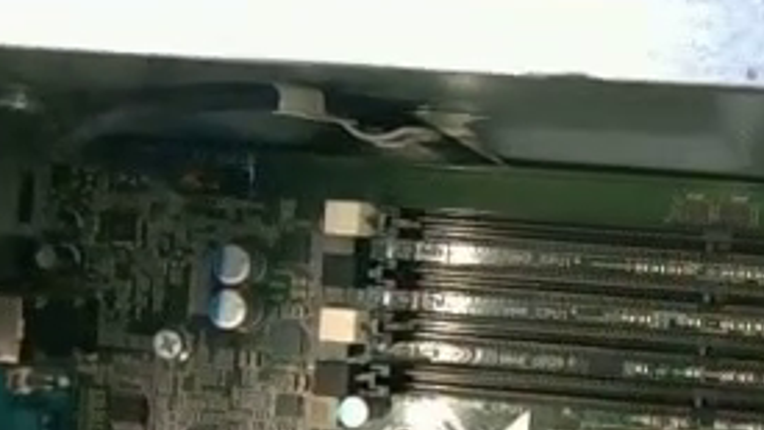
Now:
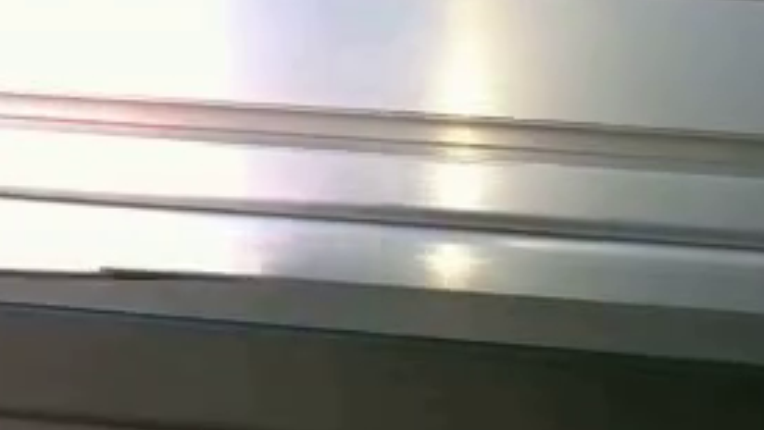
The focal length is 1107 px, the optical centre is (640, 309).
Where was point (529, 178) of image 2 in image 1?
out of view
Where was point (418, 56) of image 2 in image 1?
out of view
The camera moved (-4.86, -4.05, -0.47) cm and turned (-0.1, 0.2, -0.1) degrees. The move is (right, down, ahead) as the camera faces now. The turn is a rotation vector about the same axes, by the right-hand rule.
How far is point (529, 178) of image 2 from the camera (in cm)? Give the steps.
Match in image 1: out of view, so can't triangulate
Estimated depth ≈ 25.2 cm
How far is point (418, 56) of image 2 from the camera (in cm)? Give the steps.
Match in image 1: out of view, so can't triangulate
Estimated depth ≈ 25.1 cm
